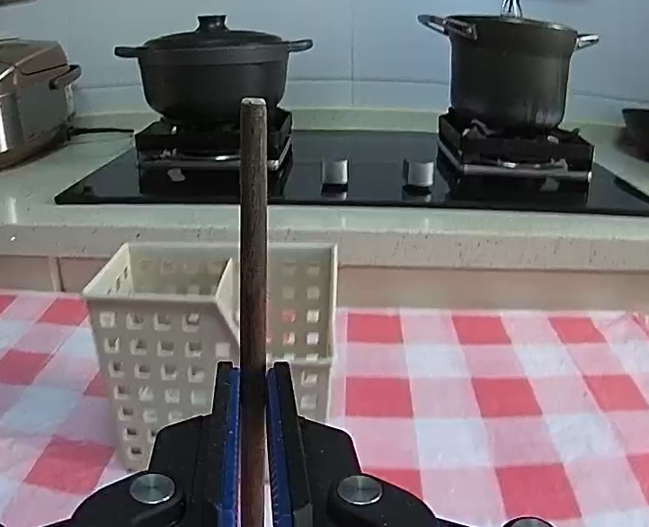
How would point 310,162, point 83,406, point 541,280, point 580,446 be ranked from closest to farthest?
point 580,446 < point 83,406 < point 541,280 < point 310,162

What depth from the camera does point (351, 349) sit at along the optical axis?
529 mm

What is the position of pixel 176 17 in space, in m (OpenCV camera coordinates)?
(-0.291, -0.503, 1.025)

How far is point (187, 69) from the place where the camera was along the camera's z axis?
711mm

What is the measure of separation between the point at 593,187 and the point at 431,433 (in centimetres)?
48.5

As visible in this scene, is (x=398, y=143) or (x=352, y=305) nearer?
(x=352, y=305)

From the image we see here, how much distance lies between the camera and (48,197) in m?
0.66

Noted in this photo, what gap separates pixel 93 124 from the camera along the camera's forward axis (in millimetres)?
1082

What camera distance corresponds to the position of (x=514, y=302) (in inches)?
23.46

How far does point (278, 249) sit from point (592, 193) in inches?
20.31

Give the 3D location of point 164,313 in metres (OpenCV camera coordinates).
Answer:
(-0.089, 0.029, 0.303)

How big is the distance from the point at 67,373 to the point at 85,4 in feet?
2.92

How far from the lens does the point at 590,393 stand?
1.494 feet

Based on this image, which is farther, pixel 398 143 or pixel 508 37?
pixel 398 143

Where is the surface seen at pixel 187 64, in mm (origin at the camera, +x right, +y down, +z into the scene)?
(-182, -272, 707)

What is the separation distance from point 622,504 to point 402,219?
36.3 cm

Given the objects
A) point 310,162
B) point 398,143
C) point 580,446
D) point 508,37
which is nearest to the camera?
point 580,446

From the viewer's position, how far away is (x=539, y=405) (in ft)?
1.46

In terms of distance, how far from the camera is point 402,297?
1.959 ft

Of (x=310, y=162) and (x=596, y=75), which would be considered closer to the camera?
(x=310, y=162)

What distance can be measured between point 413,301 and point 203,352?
1.085 feet

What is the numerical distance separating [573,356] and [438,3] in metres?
0.78

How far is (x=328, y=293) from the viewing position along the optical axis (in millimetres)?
368
